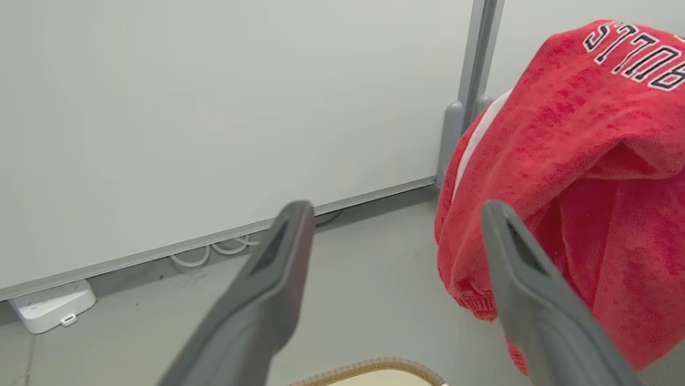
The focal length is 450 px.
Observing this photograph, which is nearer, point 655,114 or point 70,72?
point 655,114

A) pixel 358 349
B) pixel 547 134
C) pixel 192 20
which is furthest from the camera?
pixel 358 349

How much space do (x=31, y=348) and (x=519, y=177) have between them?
74.1cm

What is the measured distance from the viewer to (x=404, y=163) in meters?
0.86

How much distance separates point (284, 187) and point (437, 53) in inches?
13.80

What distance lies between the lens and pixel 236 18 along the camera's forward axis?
598 mm

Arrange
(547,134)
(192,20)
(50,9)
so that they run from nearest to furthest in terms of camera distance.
(547,134) < (50,9) < (192,20)

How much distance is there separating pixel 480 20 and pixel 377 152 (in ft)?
0.98

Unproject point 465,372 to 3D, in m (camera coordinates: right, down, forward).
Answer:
(0.176, 0.259, 0.622)

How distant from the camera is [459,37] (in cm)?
75.4

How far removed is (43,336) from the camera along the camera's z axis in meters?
0.70

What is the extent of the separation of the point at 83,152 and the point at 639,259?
25.08 inches

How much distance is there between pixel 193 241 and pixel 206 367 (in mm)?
720

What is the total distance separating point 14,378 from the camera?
0.64 m

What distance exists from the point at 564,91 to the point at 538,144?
0.089ft

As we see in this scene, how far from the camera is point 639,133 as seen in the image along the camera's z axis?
15.3 cm

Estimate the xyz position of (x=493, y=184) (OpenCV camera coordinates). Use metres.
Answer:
(0.076, -0.004, 0.214)

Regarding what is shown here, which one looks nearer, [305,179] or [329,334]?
[329,334]

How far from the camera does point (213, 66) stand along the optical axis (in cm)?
62.0

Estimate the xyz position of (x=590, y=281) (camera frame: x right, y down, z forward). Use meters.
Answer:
(0.124, 0.045, 0.207)

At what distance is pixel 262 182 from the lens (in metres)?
0.75

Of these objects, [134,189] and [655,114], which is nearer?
[655,114]

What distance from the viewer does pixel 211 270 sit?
808mm
